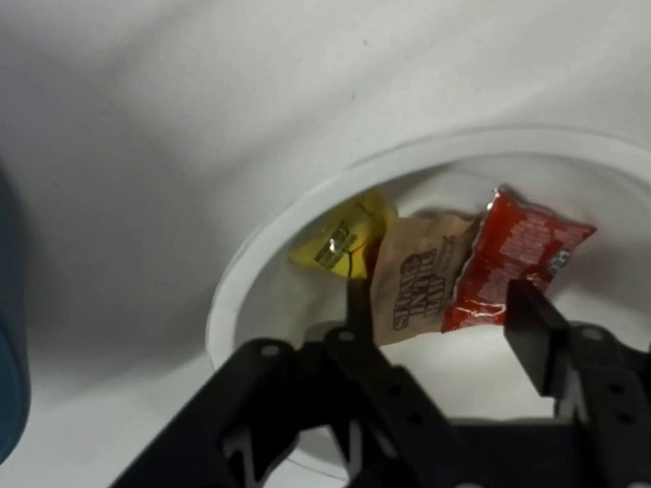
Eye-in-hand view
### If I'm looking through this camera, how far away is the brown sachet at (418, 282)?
18.2 centimetres

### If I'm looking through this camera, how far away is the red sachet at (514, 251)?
17.4 centimetres

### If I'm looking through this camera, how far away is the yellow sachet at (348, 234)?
16.5 centimetres

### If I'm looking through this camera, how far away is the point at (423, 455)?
7.6 centimetres

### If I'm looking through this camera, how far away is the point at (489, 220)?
17.2 centimetres

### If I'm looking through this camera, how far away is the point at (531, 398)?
19.7 centimetres

